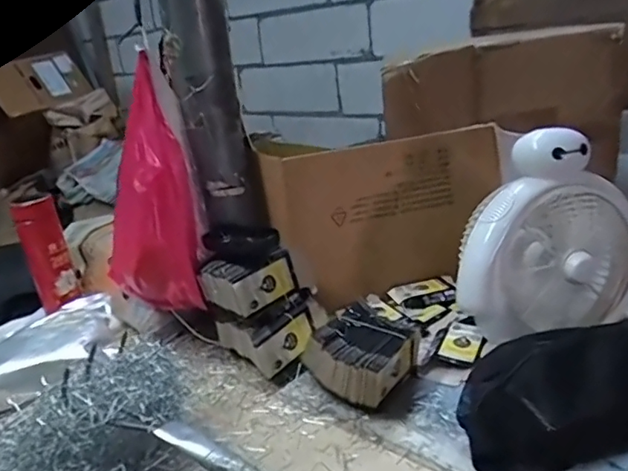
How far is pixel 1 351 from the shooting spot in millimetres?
711

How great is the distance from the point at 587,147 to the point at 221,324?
504 millimetres

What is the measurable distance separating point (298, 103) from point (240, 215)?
1699mm

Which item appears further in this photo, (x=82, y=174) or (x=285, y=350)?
(x=82, y=174)

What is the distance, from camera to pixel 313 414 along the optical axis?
2.057 feet

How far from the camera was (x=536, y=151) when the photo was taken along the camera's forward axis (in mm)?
621

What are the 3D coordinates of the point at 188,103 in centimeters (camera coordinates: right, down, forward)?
(-16.9, -17.8, 72.6)

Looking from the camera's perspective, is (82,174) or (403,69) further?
(82,174)

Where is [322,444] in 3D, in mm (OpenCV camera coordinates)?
(10, 225, 580)

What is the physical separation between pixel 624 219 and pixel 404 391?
0.34 meters

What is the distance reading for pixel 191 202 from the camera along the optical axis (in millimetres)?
731

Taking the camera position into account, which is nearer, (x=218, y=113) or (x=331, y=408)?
(x=331, y=408)

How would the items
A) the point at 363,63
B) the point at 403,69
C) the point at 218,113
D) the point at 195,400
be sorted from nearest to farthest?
the point at 195,400 < the point at 218,113 < the point at 403,69 < the point at 363,63

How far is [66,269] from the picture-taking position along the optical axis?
0.89 m

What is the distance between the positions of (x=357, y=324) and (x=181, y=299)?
0.794ft

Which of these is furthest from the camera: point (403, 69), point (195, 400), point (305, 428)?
point (403, 69)

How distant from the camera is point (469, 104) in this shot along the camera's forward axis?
1182 millimetres

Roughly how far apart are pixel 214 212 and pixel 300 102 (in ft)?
5.59

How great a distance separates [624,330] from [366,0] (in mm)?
1754

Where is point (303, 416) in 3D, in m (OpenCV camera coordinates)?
(-0.012, 0.211, 0.627)

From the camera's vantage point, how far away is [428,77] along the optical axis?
3.646 ft

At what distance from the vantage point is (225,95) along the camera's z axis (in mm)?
747

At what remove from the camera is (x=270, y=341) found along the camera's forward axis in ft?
2.21
